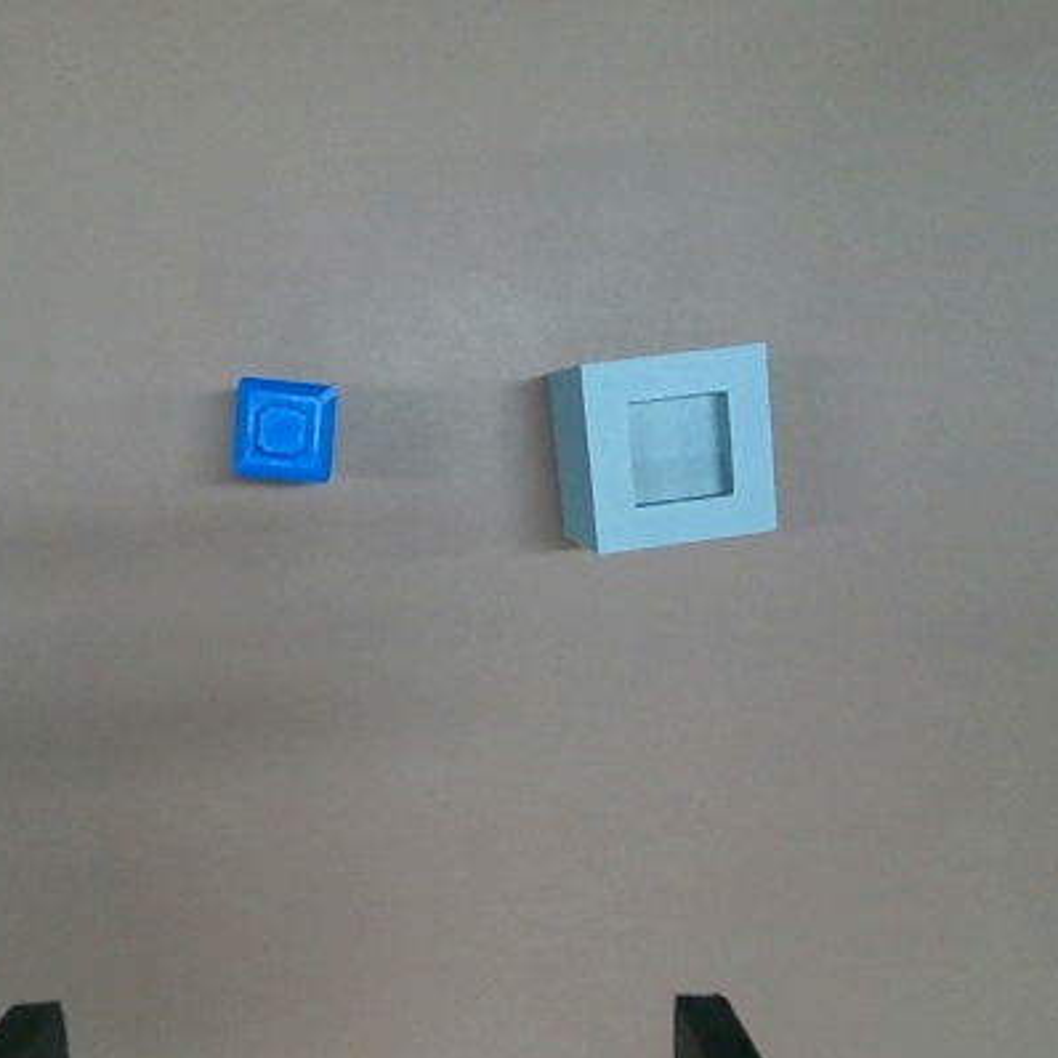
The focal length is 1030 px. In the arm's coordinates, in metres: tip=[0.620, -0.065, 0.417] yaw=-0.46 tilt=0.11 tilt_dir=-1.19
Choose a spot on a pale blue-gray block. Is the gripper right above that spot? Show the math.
Pale blue-gray block: at (665, 458)
Spot straight below the gripper: (366, 584)
Offset right in the image ≈ 0.147 m
Offset up in the image ≈ 0.067 m
Image right, in the arm's axes = (cos(yaw), sin(yaw)) = (cos(-0.46), sin(-0.46)) = (0.896, -0.444)
Image up, in the arm's axes = (-sin(yaw), cos(yaw)) = (0.444, 0.896)
Move = offset right · image right + offset up · image up = 0.147 · (0.896, -0.444) + 0.067 · (0.444, 0.896) = (0.161, -0.005) m
New position = tip + move = (0.620, -0.065) + (0.161, -0.005) = (0.781, -0.070) m
Length of the move = √(0.161² + (-0.005)²) = 0.161 m
Lined up (within 0.02 m)? 0.161 ≥ 0.02, so no
